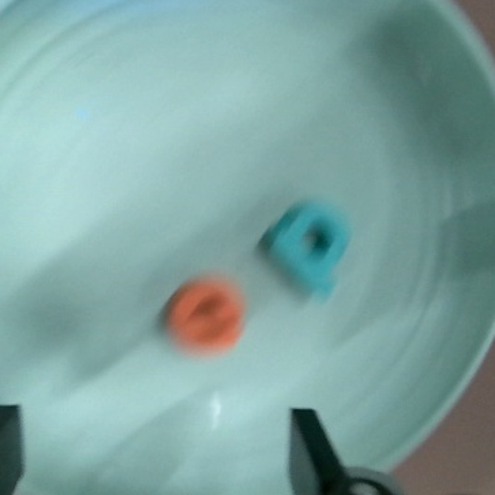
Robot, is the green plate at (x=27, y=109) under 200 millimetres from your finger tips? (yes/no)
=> yes
